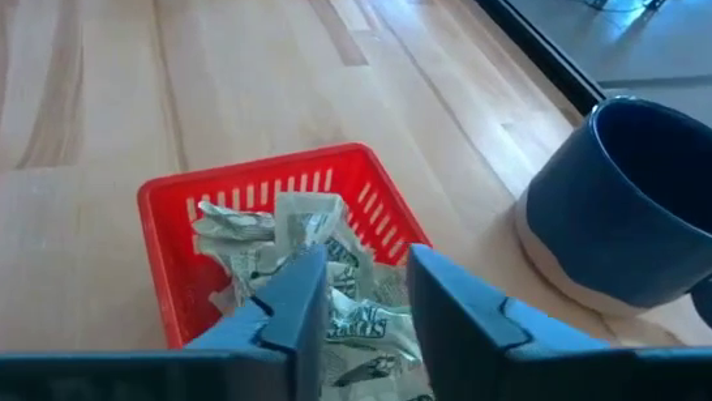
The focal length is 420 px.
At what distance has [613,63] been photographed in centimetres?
235.9

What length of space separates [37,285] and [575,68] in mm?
448

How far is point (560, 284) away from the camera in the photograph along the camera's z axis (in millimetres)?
255

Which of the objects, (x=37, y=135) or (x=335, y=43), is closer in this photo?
(x=37, y=135)

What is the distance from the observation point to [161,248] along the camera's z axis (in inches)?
6.36

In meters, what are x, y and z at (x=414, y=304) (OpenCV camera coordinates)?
(0.014, 0.025, 0.101)

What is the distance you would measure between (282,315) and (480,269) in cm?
21.3

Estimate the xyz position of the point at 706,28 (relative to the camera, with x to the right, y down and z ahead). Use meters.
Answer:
(2.396, -1.179, 2.972)

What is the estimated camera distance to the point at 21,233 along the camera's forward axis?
205mm

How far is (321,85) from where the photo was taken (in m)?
0.332

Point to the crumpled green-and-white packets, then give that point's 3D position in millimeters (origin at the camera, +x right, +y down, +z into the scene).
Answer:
(248,224), at (-48, 10, 186)

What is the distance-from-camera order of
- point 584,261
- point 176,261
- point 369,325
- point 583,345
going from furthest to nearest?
point 584,261 → point 176,261 → point 369,325 → point 583,345

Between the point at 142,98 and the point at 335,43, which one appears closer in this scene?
the point at 142,98

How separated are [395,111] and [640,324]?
214 millimetres

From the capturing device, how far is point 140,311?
0.197 metres

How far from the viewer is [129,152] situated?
0.251 metres

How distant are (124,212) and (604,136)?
0.918ft

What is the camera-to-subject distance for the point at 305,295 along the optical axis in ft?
0.248
